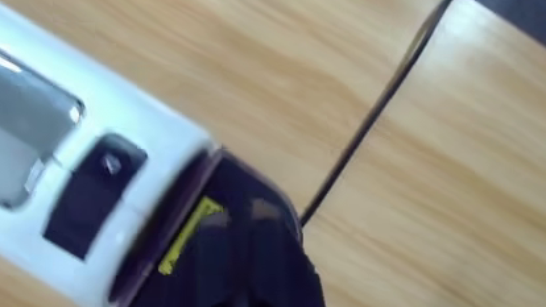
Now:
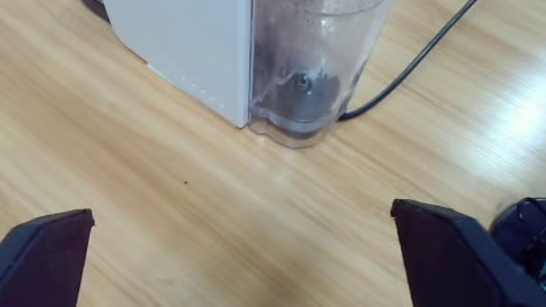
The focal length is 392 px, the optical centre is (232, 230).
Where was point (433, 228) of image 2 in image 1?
on the gripper
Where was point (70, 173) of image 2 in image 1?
out of view
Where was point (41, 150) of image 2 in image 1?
out of view
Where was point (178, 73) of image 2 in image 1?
hidden
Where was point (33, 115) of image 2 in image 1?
out of view
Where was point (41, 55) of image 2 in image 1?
out of view
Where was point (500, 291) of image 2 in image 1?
on the gripper
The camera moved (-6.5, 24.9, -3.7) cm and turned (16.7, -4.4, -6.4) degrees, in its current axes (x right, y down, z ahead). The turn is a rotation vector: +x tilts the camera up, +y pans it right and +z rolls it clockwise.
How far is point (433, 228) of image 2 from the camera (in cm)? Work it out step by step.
In image 1: it moves with the camera, so can't triangulate
Depth: about 9.8 cm
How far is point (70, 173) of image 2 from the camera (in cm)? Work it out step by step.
In image 1: out of view, so can't triangulate
Depth: about 35.5 cm
